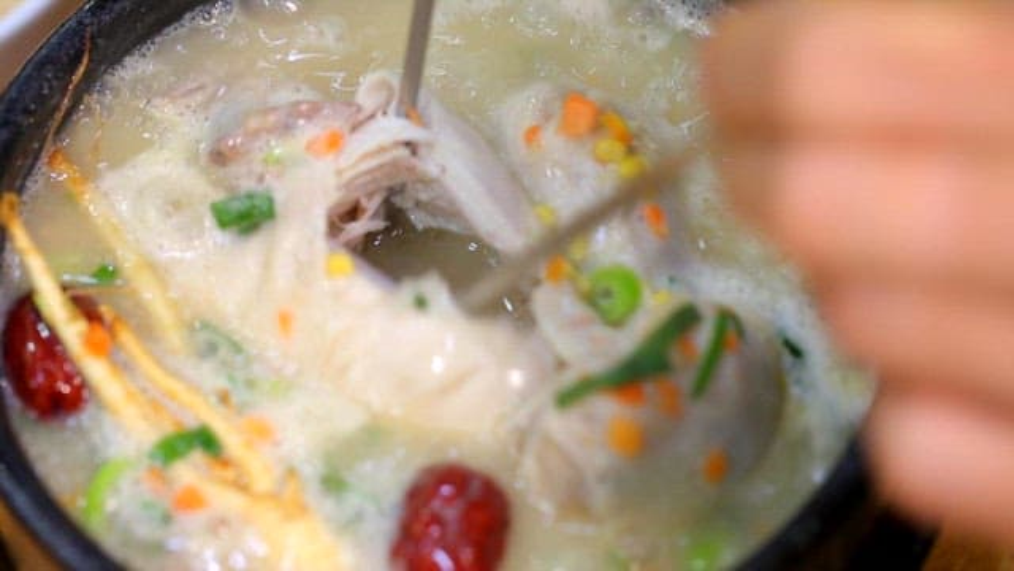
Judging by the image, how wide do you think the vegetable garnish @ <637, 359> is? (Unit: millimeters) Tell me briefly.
I'd estimate 6 mm.
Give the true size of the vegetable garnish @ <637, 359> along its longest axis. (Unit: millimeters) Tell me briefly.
Roughly 35 mm.
